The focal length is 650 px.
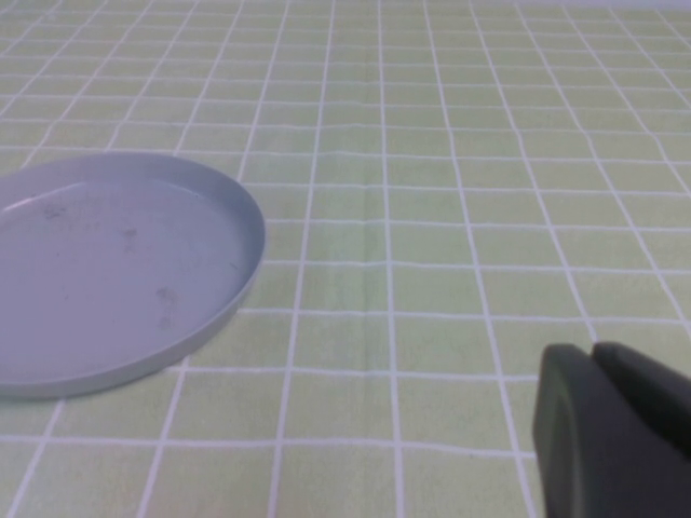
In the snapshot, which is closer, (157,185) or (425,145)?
(157,185)

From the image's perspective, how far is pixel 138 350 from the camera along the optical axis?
12.37 inches

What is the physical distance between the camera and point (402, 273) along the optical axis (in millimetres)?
368

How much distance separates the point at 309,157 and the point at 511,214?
150 millimetres

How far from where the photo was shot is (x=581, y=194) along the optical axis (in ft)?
1.44

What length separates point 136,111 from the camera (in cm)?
53.1

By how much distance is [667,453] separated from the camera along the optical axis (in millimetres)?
82

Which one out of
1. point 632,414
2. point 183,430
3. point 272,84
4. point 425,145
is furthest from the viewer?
point 272,84

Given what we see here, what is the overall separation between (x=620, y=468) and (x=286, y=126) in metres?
0.46

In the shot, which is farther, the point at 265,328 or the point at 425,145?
the point at 425,145

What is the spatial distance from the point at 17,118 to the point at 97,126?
0.07m

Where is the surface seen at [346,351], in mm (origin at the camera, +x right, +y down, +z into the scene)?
(5, 42, 318)

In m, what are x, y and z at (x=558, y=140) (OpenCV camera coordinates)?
(0.170, -0.096, 0.500)

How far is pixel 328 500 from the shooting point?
257mm

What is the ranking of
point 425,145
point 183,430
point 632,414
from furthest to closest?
point 425,145 → point 183,430 → point 632,414

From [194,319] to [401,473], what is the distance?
5.13 inches

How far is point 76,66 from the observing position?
605 mm

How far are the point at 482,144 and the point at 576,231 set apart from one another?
0.12 m

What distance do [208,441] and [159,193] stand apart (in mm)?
196

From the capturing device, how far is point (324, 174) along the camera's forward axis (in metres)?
0.45

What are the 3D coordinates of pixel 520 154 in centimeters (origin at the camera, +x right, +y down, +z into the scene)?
(13.6, -8.2, 48.2)

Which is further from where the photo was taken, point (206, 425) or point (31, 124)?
point (31, 124)

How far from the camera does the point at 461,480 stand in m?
0.27
